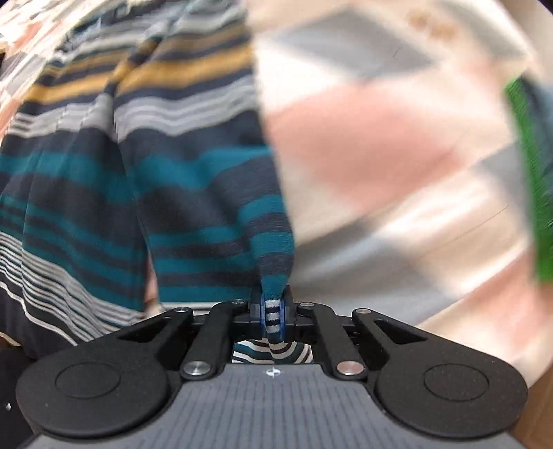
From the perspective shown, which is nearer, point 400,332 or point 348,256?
point 400,332

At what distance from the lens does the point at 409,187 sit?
222 millimetres

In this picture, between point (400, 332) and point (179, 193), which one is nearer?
point (400, 332)

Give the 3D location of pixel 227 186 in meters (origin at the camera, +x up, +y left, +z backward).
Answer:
(0.037, 0.037, -0.194)

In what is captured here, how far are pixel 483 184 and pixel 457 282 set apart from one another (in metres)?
0.11

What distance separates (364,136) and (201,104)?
6.41 inches

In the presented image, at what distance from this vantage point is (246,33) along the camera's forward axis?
24.4cm

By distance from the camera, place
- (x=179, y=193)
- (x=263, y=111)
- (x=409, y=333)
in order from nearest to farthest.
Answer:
1. (x=409, y=333)
2. (x=179, y=193)
3. (x=263, y=111)

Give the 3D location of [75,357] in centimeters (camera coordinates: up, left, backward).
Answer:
(-3.4, 5.6, -5.0)

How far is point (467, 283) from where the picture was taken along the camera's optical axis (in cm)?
20.9

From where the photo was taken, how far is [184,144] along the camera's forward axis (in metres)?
0.20

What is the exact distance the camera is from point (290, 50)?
0.24 metres

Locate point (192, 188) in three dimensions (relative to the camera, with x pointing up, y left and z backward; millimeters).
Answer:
(36, 65, -192)

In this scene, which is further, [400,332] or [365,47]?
[365,47]

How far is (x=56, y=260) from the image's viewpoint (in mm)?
220

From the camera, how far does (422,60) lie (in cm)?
22.9

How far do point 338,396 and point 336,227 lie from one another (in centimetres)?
18.3

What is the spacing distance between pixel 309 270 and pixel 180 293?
0.357 ft

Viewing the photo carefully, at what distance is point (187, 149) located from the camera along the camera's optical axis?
7.86 inches

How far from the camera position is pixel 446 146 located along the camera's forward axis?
22.0cm

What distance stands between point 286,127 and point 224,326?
0.648 feet

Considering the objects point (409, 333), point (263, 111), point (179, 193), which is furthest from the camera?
point (263, 111)

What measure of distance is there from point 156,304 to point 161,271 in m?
0.04
